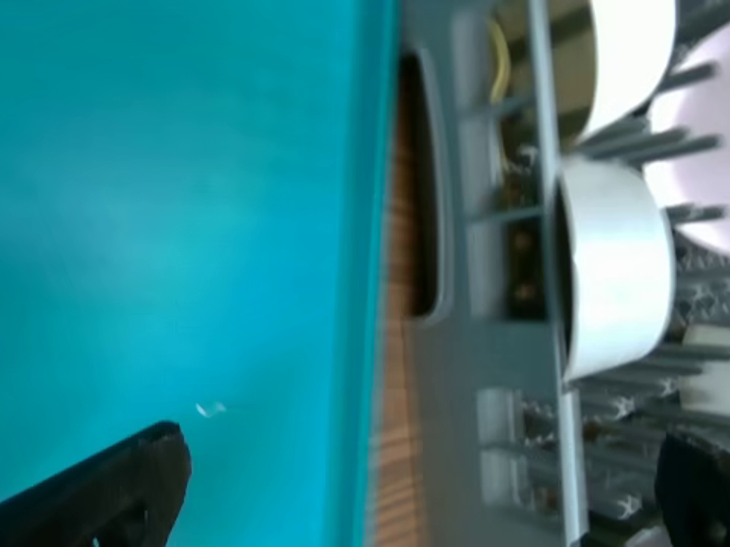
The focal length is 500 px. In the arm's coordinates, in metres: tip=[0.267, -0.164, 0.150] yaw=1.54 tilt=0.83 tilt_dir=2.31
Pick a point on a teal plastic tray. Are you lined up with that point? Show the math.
Teal plastic tray: pixel (165, 128)
Where the gripper would land if lowered straight down: (207, 371)
Gap right in the picture ~ -0.022 m
Gap up in the picture ~ 0.103 m
Picture right, in the arm's axes = (cos(yaw), sin(yaw)) = (cos(1.54), sin(1.54)) = (0.031, 1.000)
Picture up, in the arm's axes = (-sin(yaw), cos(yaw)) = (-1.000, 0.031)
Move = gap right * picture right + gap up * picture up = -0.022 * (0.031, 1.000) + 0.103 * (-1.000, 0.031) = (-0.104, -0.019) m
Target = tip + move = (0.267, -0.164) + (-0.104, -0.019) = (0.163, -0.183) m
Length of the move = sqrt((-0.104)**2 + (-0.019)**2) = 0.106 m
Lined up (within 0.02 m)? 0.106 >= 0.02, so no
